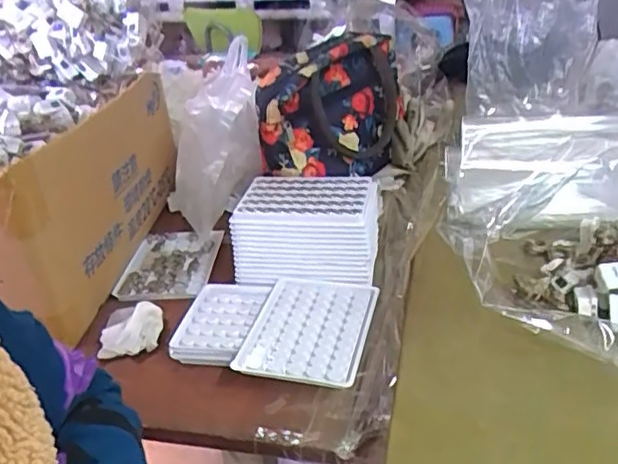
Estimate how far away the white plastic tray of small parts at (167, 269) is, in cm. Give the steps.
Opposite edges: (112, 294), (223, 230)
Real size ≈ 13.7 cm
Size in pixels = √((223 − 112)² + (294 − 230)²) = 128 px
Focal length ≈ 620 px
Distance from the camera = focal length × real size / size in pixels = 620 × 13.7 / 128 = 66.4 cm
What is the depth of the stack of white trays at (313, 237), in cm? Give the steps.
Opposite edges: (230, 230), (378, 230)
Real size ≈ 14.4 cm
Size in pixels = 378 − 230 = 148 px
Distance from the camera = focal length × real size / size in pixels = 620 × 14.4 / 148 = 60.3 cm
